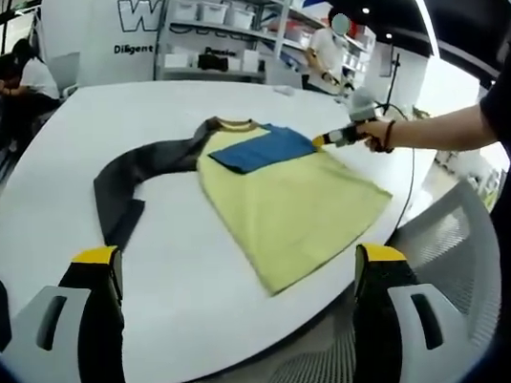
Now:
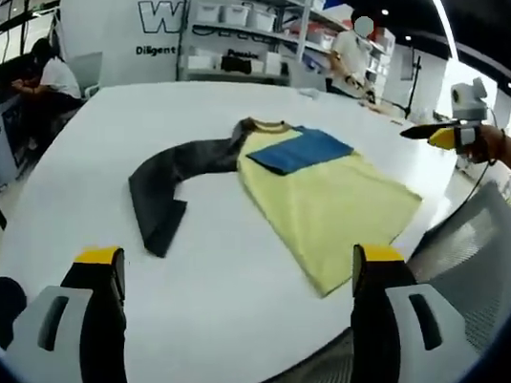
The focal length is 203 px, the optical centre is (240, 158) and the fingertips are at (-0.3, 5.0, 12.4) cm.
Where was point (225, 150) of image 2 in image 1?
[187, 150]
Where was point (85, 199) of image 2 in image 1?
[56, 201]
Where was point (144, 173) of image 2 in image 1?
[107, 175]
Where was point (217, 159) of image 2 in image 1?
[178, 159]
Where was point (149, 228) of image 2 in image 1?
[109, 228]
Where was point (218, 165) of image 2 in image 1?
[178, 165]
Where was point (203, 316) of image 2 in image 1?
[156, 311]
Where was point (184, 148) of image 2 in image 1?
[146, 149]
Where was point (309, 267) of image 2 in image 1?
[261, 267]
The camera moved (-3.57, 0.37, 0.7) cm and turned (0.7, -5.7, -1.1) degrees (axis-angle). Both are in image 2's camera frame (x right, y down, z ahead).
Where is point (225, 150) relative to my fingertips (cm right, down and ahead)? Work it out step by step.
In image 1: (187, 150)
Lens distortion: too large to triangulate
Depth by eye ≈ 37.2 cm
Right of the camera = (x − centre x) × depth ÷ focal length = (225 − 240) × 37.2 ÷ 203 = -2.7 cm
Down from the camera = (y − centre y) × depth ÷ focal length = (150 − 158) × 37.2 ÷ 203 = -1.5 cm
Offset = (right, down, depth) − fingertips = (-2.7, -1.5, 37.2) − (-0.3, 5.0, 12.4) = (-2.4, -6.5, 24.8) cm
Would closing now pinch that exact spot? no
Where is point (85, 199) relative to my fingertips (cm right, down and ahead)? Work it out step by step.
In image 1: (56, 201)
Lens distortion: too large to triangulate
Depth by eye ≈ 23.0 cm
Right of the camera ≈ -22.8 cm
Down from the camera ≈ 6.0 cm
Offset = (right, down, depth) − fingertips = (-22.8, 6.0, 23.0) − (-0.3, 5.0, 12.4) = (-22.5, 1.0, 10.6) cm
Would closing now pinch that exact spot? no
